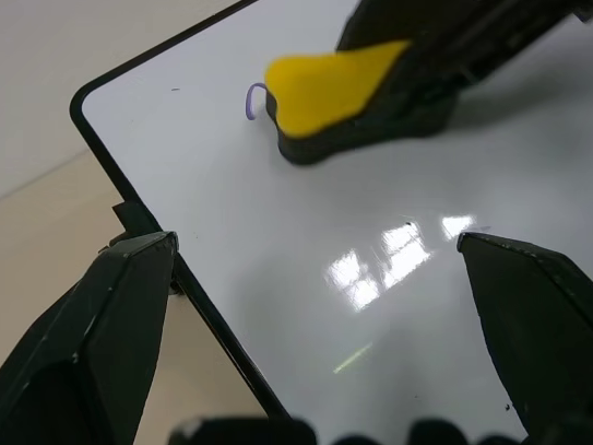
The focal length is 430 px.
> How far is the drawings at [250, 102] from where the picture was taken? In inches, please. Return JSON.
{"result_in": 6.8}
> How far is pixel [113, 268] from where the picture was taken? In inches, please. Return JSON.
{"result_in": 2.9}
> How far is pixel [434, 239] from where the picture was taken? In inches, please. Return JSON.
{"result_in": 5.7}
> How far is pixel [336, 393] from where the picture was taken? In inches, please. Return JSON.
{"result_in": 4.9}
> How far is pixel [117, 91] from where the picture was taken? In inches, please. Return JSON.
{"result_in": 7.1}
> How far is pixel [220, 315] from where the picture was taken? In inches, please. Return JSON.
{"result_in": 5.3}
